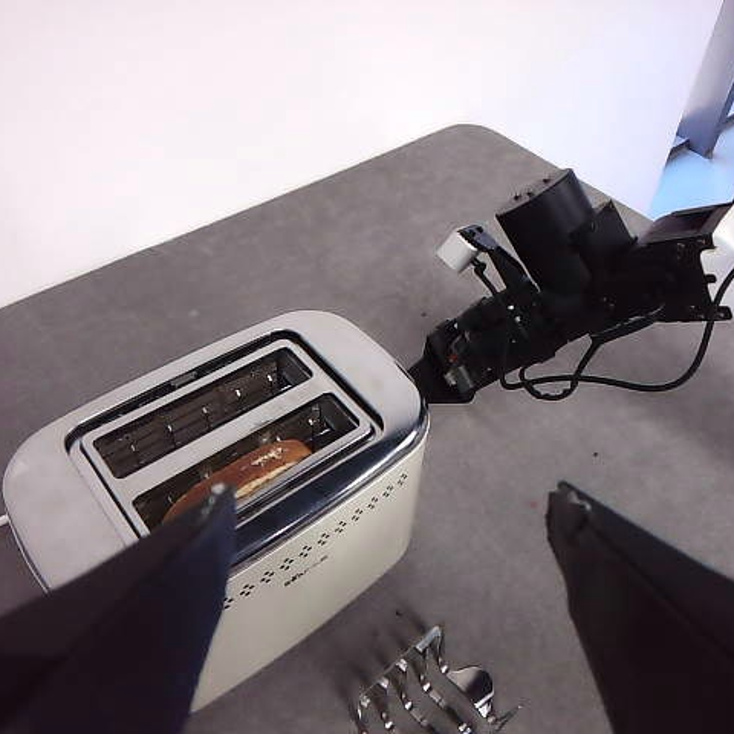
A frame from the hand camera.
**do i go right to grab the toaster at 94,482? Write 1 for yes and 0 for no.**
0

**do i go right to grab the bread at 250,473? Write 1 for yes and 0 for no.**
0

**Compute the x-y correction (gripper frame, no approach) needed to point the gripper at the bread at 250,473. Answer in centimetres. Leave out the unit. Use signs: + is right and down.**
-9, 14

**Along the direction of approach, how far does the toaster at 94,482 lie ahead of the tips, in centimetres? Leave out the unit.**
25

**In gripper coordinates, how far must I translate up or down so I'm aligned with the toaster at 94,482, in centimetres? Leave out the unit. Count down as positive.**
14

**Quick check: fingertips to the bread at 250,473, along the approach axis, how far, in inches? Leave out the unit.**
10

